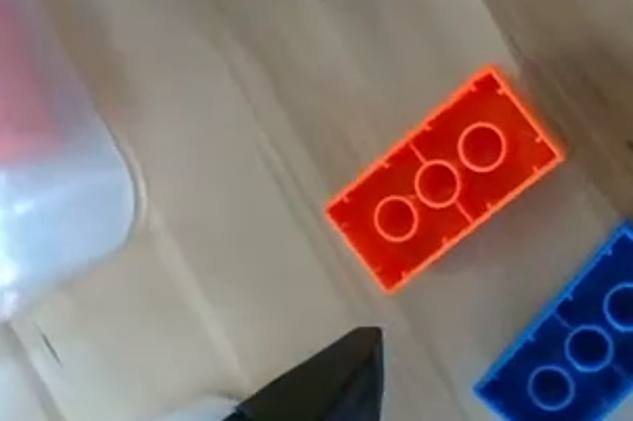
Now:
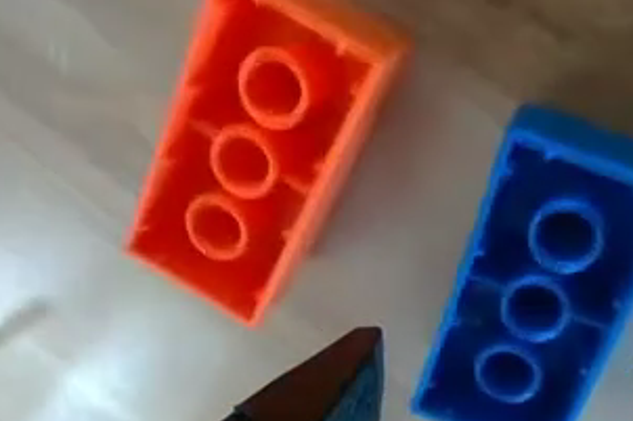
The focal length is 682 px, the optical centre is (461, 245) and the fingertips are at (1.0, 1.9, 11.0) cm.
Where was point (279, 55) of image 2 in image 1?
[495, 129]
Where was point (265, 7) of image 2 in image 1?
[504, 96]
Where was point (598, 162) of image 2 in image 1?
out of view
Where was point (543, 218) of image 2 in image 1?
[620, 289]
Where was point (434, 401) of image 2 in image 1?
[492, 391]
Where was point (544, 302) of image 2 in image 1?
[592, 347]
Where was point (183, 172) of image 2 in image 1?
[392, 175]
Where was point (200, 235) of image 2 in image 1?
[381, 219]
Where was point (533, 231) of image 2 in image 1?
[609, 296]
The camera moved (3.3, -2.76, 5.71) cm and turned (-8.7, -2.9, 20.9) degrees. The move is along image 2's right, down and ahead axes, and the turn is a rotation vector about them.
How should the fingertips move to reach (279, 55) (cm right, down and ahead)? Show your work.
Match in image 1: (495, 129)
Lens distortion: small
Without the rotation = (495, 129) rotated by (8.7, 2.9, -20.9) degrees = (466, 10)
Disparity in x = 466 - 279 = 187 px
Pixels from centre = 466 - 461 = 5 px
Depth = (focal length × move right - pixels from centre × move ahead) / disparity = (682 × 3.3 - 5 × 5.71) / 187 = (2250.6 - 28.55) / 187 = 2222.05 / 187 = 11.9 cm
Right of the camera = (x - centre x) × depth / focal length = (279 - 461) × 11.9 / 682 = -3.2 cm
Down from the camera = (y - centre y) × depth / focal length = (55 - 245) × 11.9 / 682 = -3.3 cm
Offset = (right, down, depth) - fingertips = (-3.2, -3.3, 11.9) - (1.0, 1.9, 11.0) = (-4.2, -5.2, 0.9) cm
Between the fingers? no
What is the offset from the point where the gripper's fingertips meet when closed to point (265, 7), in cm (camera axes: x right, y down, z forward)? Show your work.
Match in image 1: (504, 96)
Lens distortion: small
Without the rotation = (504, 96) rotated by (8.7, 2.9, -20.9) degrees = (463, -28)
Disparity in x = 463 - 265 = 198 px
Pixels from centre = 463 - 461 = 2 px
Depth = (focal length × move right - pixels from centre × move ahead) / disparity = (682 × 3.3 - 2 × 5.71) / 198 = (2250.6 - 11.42) / 198 = 2239.18 / 198 = 11.3 cm
Right of the camera = (x - centre x) × depth / focal length = (265 - 461) × 11.3 / 682 = -3.2 cm
Down from the camera = (y - centre y) × depth / focal length = (7 - 245) × 11.3 / 682 = -3.9 cm
Offset = (right, down, depth) - fingertips = (-3.2, -3.9, 11.3) - (1.0, 1.9, 11.0) = (-4.2, -5.8, 0.3) cm
Between the fingers? no
